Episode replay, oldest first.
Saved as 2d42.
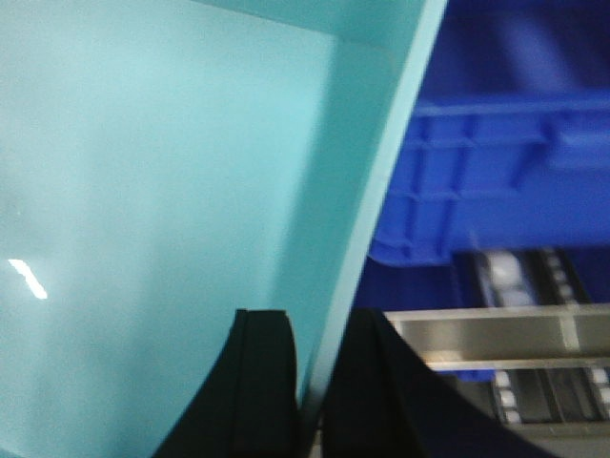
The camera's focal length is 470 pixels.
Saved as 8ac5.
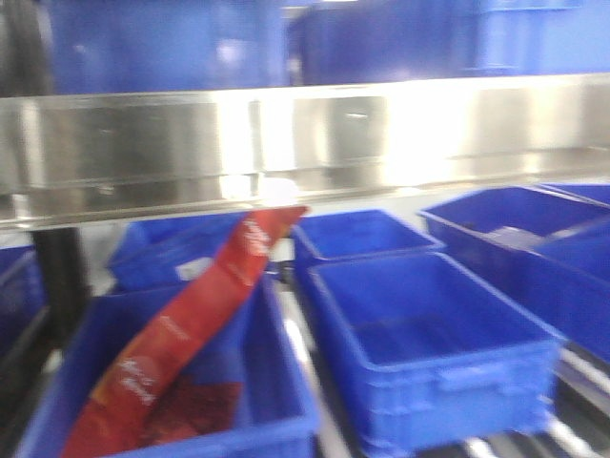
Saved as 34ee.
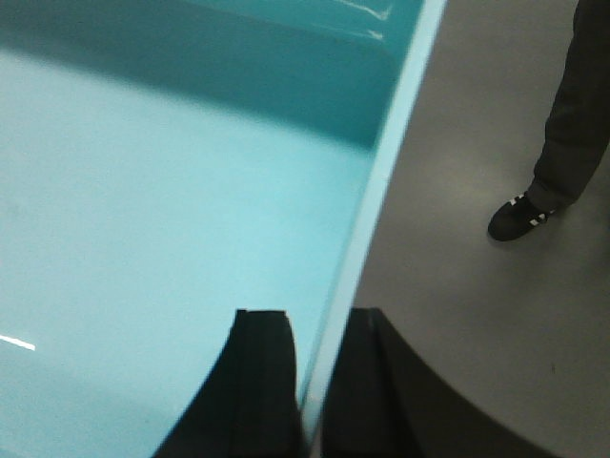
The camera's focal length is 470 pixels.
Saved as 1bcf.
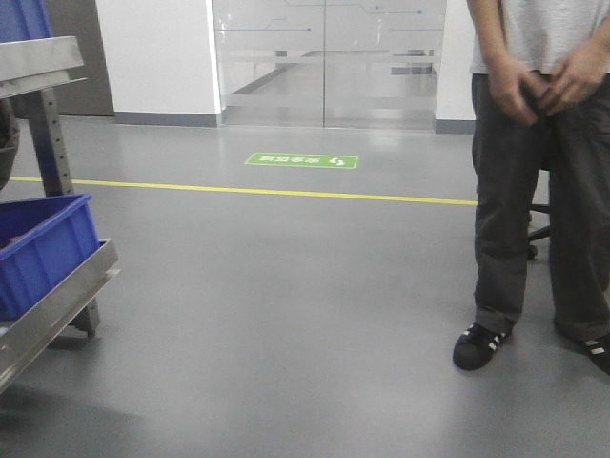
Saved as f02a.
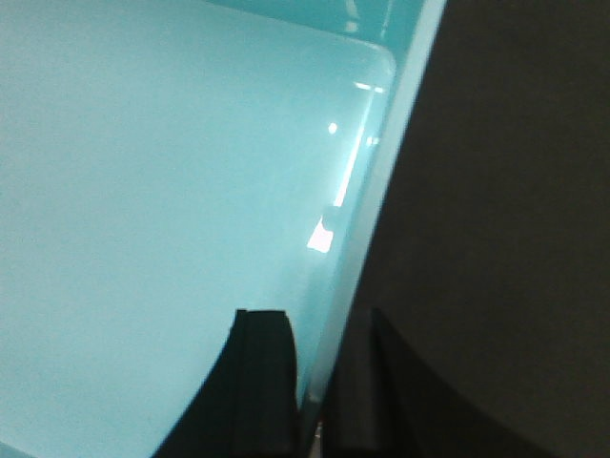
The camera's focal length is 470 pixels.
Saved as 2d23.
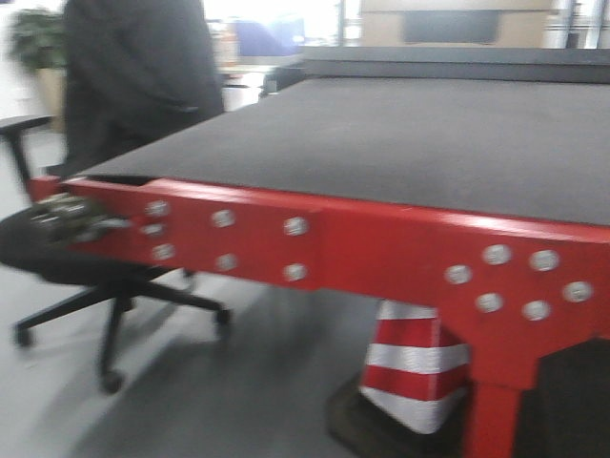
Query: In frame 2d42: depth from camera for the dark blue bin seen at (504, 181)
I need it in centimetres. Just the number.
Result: 34.0
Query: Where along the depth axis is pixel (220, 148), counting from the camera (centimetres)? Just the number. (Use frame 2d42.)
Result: 19.1
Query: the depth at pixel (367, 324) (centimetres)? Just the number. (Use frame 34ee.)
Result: 10.3
